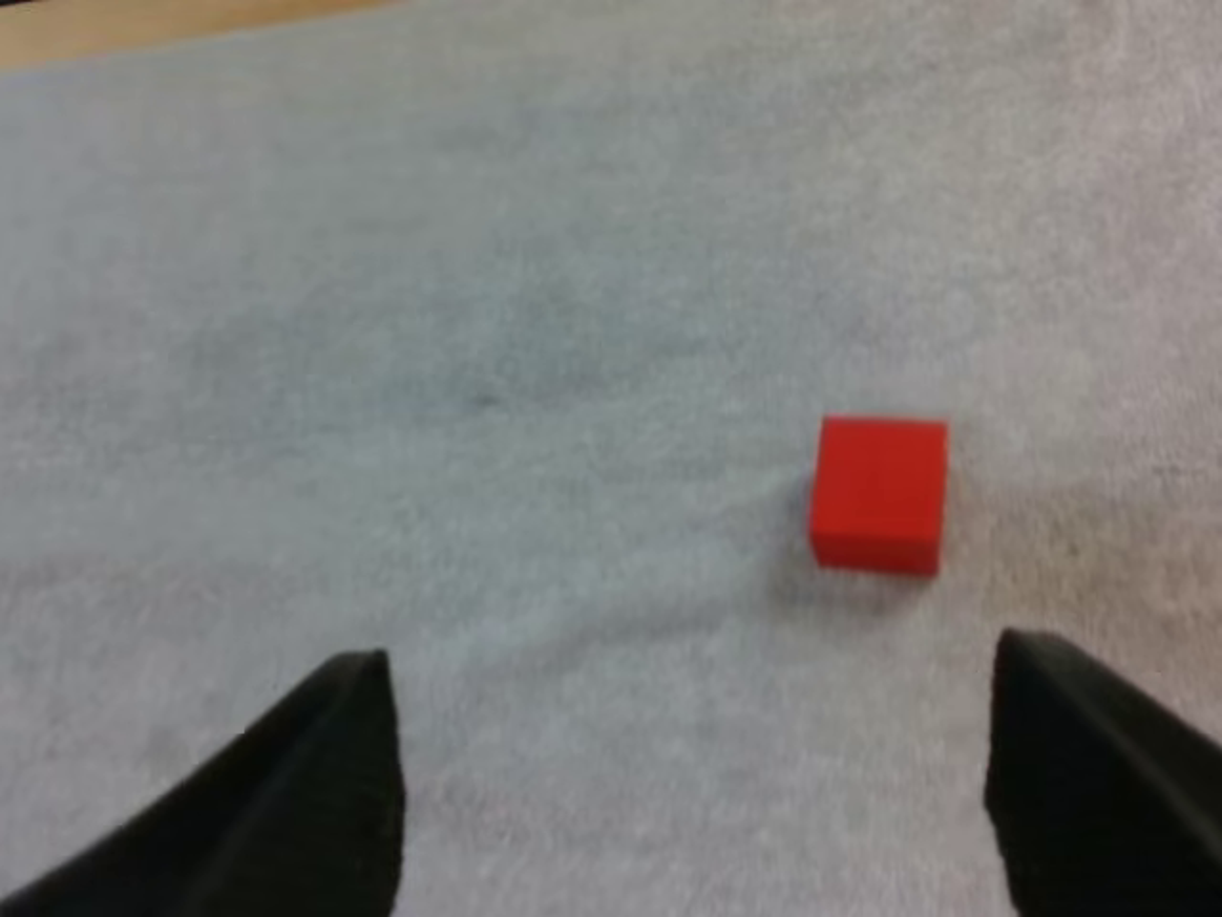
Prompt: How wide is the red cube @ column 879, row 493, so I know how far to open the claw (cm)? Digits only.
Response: 4.1

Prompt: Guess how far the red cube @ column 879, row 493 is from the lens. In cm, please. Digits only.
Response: 36.1

